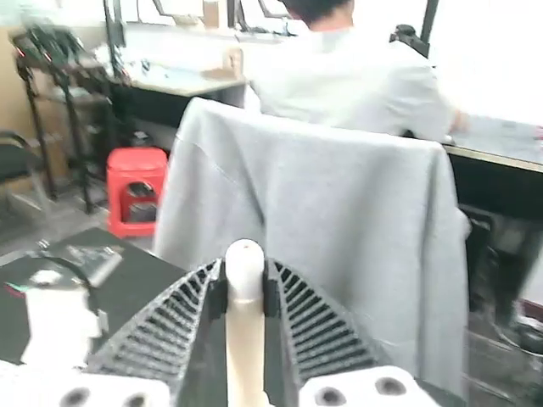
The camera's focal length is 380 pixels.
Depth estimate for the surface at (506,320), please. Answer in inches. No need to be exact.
53 in
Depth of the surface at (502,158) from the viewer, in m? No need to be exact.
1.09 m
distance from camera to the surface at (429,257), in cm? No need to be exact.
57 cm
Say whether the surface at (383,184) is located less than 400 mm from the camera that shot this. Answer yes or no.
no
